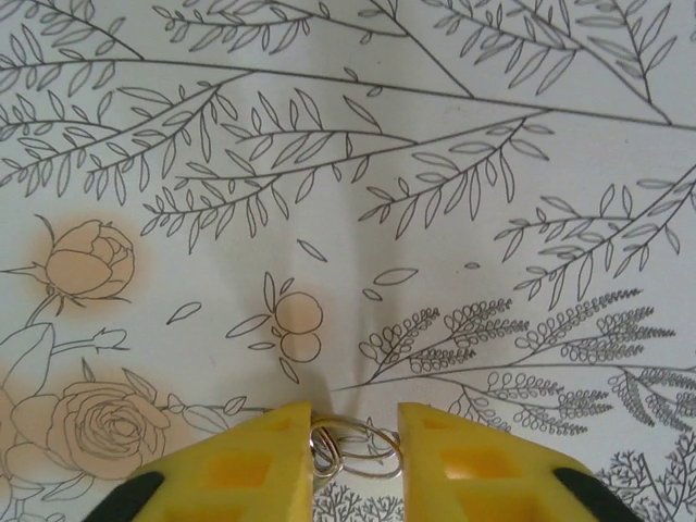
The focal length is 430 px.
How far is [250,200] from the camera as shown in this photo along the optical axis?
85mm

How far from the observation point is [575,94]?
0.270 feet

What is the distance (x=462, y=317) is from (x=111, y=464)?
0.292ft

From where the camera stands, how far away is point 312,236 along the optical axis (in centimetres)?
8.8

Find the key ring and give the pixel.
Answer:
(353,448)

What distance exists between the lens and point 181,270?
0.290 feet

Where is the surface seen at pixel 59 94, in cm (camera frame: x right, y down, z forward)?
(-5.5, -3.2, 8.0)

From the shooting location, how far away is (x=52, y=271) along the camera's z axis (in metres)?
0.088

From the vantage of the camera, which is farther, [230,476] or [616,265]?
[616,265]

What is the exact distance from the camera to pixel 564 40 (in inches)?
3.14

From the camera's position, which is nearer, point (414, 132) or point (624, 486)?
point (414, 132)

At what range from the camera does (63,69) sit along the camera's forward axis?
7.9 cm

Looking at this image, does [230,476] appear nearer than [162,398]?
Yes

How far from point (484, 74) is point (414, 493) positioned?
0.242ft

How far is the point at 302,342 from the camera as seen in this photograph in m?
0.093

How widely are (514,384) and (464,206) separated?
43 mm

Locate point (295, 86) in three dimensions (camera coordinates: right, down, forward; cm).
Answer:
(-1.1, -3.3, 8.1)

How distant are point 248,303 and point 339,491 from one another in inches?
2.05
